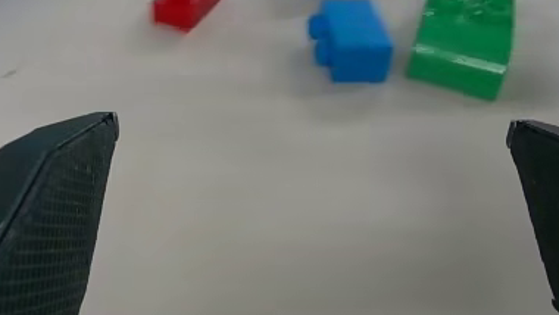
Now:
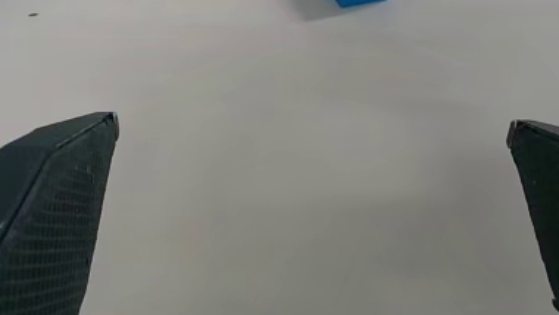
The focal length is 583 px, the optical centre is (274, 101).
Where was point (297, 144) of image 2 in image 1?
[280, 226]
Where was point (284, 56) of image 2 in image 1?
[274, 129]
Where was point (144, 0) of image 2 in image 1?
[137, 59]
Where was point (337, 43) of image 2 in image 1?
[329, 119]
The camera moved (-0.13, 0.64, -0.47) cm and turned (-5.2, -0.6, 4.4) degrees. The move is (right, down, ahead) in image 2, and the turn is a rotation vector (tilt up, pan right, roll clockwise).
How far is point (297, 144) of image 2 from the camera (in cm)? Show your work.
In image 1: (280, 226)
Lens distortion: small
Without the rotation = (280, 226) rotated by (5.2, 0.6, -4.4) degrees = (293, 171)
Disparity in y = 171 - 144 = 27 px
Pixels from centre = 171 - 101 = 70 px
Depth = (focal length * move down - pixels from centre * move ahead) / disparity = (583 * 0.64 - 70 * (-0.47)) / 27 = (373.12 - (-32.9)) / 27 = 406.02 / 27 = 15.0 cm
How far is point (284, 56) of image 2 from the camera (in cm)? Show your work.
In image 1: (274, 129)
Lens distortion: small
Without the rotation = (274, 129) rotated by (5.2, 0.6, -4.4) degrees = (280, 76)
Disparity in y = 76 - 56 = 20 px
Pixels from centre = 76 - 101 = -25 px
Depth = (focal length * move down - pixels from centre * move ahead) / disparity = (583 * 0.64 - (-25) * (-0.47)) / 20 = (373.12 - 11.75) / 20 = 361.37 / 20 = 18.1 cm
